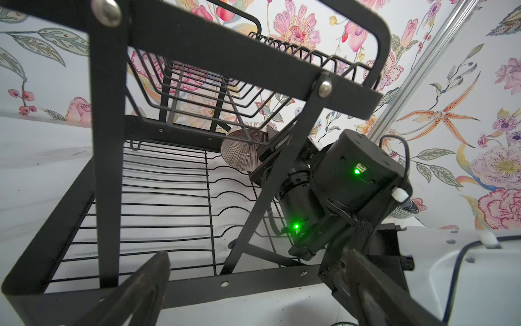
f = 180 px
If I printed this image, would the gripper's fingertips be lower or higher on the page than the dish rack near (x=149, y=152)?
lower
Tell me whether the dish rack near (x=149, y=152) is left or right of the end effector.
left
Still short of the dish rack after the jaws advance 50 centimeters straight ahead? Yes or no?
no
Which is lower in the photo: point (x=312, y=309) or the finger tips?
point (x=312, y=309)
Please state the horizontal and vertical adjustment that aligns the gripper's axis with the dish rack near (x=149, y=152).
left 20.8 centimeters, down 6.2 centimeters
